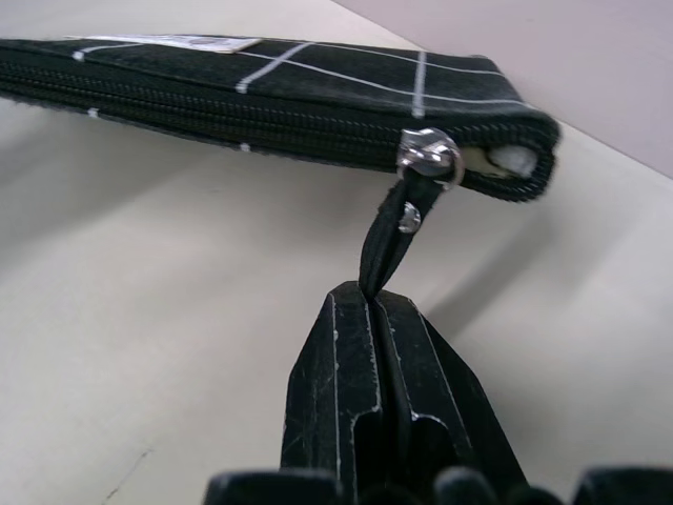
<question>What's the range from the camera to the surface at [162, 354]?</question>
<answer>Maybe 5.0 in.</answer>
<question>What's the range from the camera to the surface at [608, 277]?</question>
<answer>Maybe 5.5 in.</answer>
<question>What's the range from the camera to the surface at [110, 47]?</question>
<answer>Maybe 4.5 in.</answer>
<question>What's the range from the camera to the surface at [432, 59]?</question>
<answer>Maybe 5.7 in.</answer>
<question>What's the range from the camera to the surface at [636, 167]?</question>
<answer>Maybe 6.7 in.</answer>
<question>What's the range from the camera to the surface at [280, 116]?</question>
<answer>Maybe 3.6 in.</answer>
